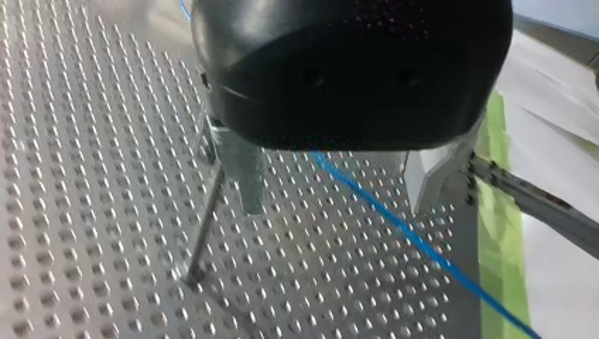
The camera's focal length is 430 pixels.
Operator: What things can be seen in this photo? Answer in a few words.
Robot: Gripper, blue cable, holed metal board, metal rods, green tape
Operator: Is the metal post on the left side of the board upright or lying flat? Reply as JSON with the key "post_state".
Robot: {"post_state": "upright"}
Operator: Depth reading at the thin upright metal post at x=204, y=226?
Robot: About 26.4 cm.
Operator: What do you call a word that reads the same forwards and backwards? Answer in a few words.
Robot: A palindrome
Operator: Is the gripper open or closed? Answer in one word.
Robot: Open
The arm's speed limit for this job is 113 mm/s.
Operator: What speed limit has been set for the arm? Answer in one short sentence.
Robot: The arm's speed limit is 113 mm/s.
